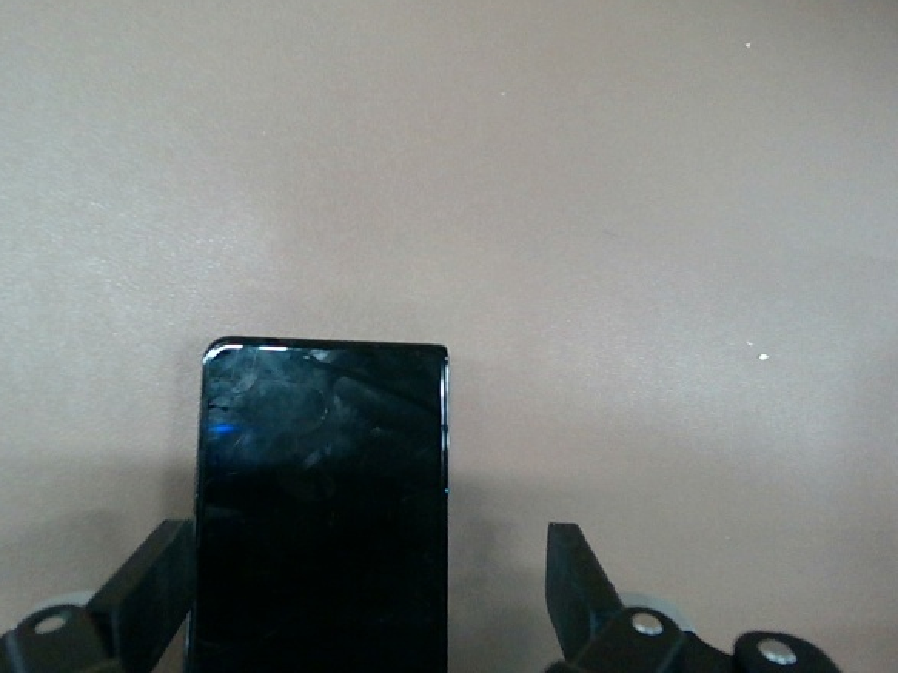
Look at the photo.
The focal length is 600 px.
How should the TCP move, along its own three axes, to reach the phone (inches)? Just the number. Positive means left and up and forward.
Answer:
(0.4, 0.7, -0.5)
